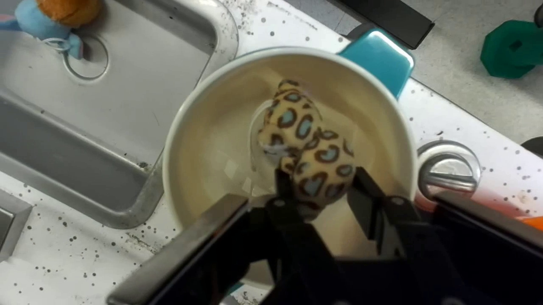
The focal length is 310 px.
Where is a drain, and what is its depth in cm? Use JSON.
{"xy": [87, 68], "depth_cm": 28.5}
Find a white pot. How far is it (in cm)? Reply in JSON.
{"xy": [208, 172], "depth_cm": 18.3}
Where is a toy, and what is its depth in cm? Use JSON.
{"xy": [46, 18], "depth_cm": 24.5}
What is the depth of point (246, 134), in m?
0.19
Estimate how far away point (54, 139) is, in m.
0.28
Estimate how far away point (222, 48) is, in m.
0.21
